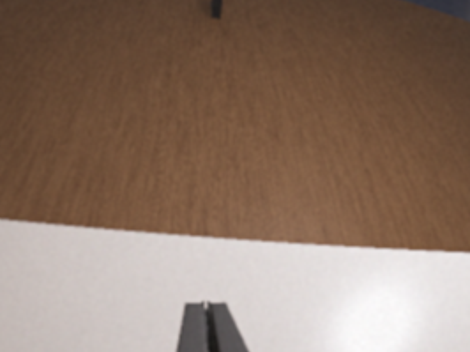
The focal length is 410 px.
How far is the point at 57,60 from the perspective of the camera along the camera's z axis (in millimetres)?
2073

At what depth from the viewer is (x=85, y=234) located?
43.1cm

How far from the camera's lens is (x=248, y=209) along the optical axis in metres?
1.459

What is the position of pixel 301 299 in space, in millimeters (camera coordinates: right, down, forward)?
(73, 130, 417)

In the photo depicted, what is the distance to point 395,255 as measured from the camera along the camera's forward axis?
484 mm

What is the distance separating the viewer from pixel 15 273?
37.6cm

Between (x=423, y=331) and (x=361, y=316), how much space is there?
8.2cm

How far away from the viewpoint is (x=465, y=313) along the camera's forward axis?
43.3cm

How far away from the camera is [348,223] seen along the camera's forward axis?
1491mm

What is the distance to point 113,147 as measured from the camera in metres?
1.593

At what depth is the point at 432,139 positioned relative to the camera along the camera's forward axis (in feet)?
6.768

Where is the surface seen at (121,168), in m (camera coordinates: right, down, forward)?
(-0.435, -0.030, 1.509)

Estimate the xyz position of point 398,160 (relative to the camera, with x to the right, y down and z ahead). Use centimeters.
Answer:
(78.8, -8.5, 185.2)
